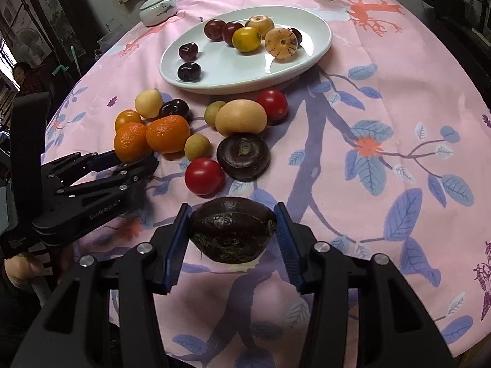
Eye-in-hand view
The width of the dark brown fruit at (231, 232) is 44 millimeters.
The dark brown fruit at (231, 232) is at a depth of 99 millimeters.
